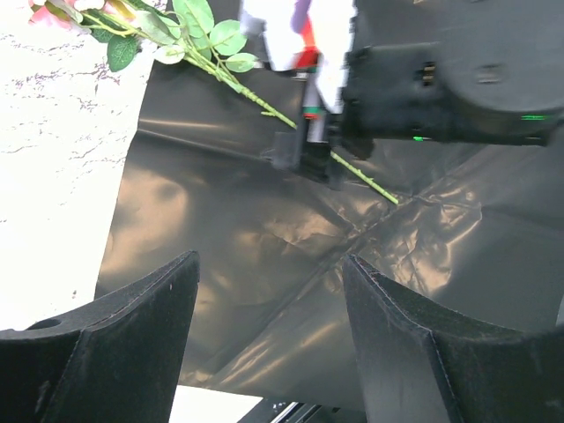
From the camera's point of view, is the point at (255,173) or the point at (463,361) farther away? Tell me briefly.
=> Farther: the point at (255,173)
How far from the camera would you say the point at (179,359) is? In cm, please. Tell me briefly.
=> It's 12.4 centimetres away.
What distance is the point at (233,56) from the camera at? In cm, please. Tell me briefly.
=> It's roughly 34.7 centimetres from the lens.
